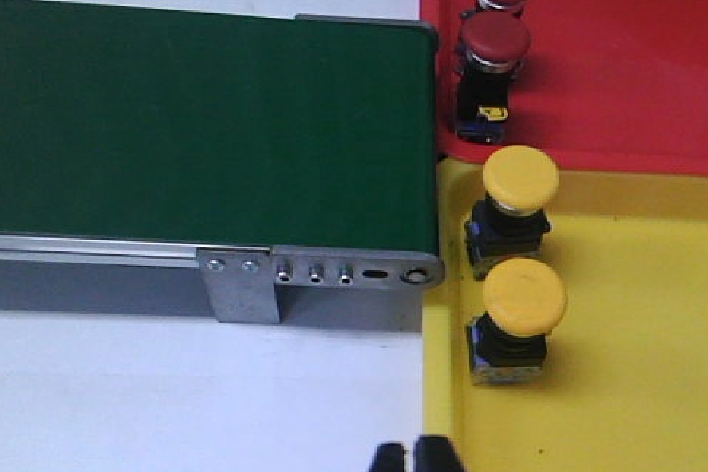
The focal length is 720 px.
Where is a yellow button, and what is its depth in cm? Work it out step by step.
Pixel: (524, 294)
Edge pixels: (483, 297), (567, 297)
Size in the image = 567 - 483 = 84 px
Actual size: about 3.6 cm
Distance from the camera = focal length * actual size / size in the image = 720 * 3.6 / 84 = 30.9 cm
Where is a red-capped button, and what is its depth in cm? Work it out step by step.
Pixel: (495, 35)
Edge pixels: (462, 36), (530, 36)
Size in the image = 530 - 462 = 68 px
Actual size: about 3.7 cm
Distance from the camera = focal length * actual size / size in the image = 720 * 3.7 / 68 = 39.2 cm
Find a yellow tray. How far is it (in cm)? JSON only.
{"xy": [683, 469], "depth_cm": 35.7}
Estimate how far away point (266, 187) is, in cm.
34.2
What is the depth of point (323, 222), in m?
0.335
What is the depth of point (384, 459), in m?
0.105
